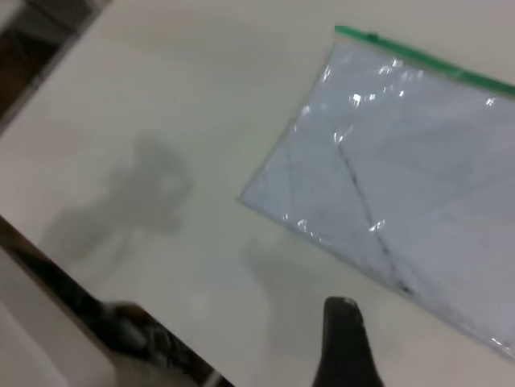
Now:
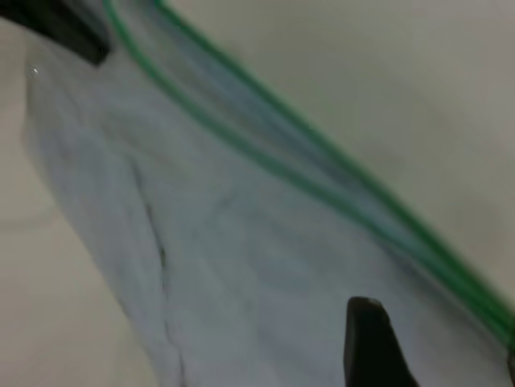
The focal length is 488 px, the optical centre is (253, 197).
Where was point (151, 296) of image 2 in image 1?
[348, 186]
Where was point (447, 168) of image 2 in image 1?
out of view
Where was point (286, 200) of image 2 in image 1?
[431, 106]
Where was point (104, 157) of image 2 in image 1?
[297, 114]
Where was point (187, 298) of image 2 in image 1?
[373, 183]
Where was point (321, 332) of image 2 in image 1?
[475, 181]
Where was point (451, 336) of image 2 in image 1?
out of view
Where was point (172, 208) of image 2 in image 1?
[350, 132]
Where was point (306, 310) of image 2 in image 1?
[460, 171]
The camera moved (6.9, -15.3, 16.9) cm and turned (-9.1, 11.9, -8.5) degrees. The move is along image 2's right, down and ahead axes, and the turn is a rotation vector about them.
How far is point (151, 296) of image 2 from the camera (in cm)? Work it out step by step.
Match in image 1: (348, 186)
Lens distortion: small
Without the rotation = (348, 186) rotated by (9.1, -11.9, 8.5) degrees = (253, 115)
Parallax in y = 115 − 296 = -181 px
Pixels from centre = 115 − 197 = -82 px
Depth = (focal length × move down − pixels from centre × move ahead) ÷ parallax = (488 × (-15.3) − (-82) × 16.9) ÷ (-181) = (-7466.4 − (-1385.8)) ÷ (-181) = -6080.6 ÷ (-181) = 33.6 cm
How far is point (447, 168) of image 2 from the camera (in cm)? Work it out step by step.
Match in image 1: out of view, so can't triangulate
Depth ≈ 32.1 cm
